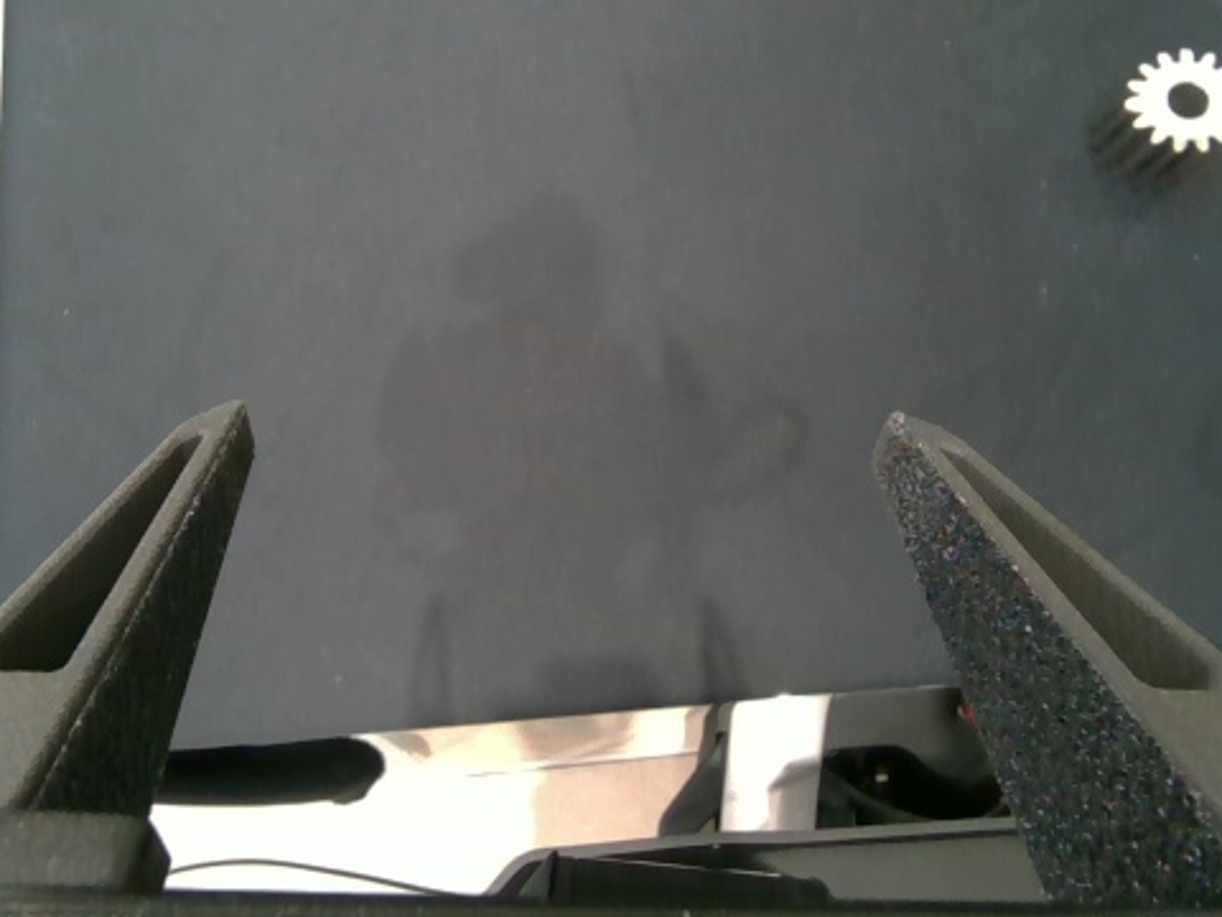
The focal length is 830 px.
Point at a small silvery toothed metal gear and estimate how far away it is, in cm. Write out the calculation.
Location: (1185, 110)
Edge pixels: (1141, 68), (1195, 160)
Size in the image = √((1195 − 1141)² + (160 − 68)²) = 107 px
Physical size ≈ 4.0 cm
Distance = focal length × physical size / size in the image = 830 × 4.0 / 107 = 31.0 cm
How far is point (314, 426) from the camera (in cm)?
34.4
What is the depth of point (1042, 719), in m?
0.086
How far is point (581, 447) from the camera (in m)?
0.332
